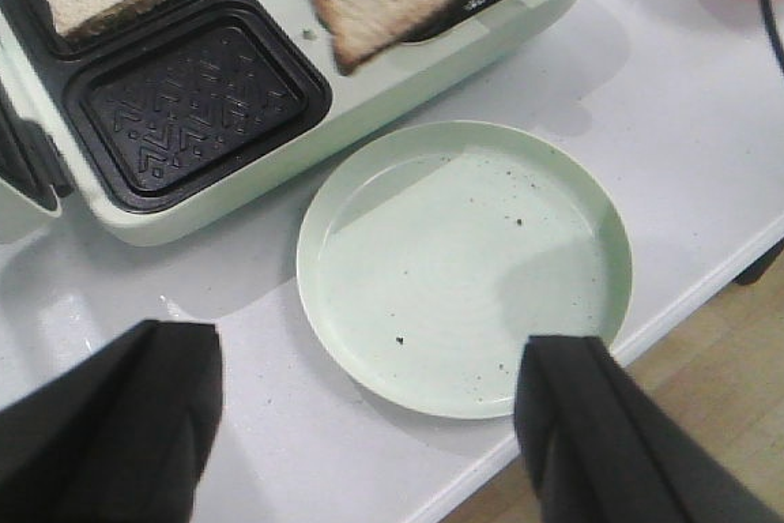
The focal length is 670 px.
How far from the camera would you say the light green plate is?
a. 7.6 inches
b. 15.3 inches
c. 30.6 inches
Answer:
b. 15.3 inches
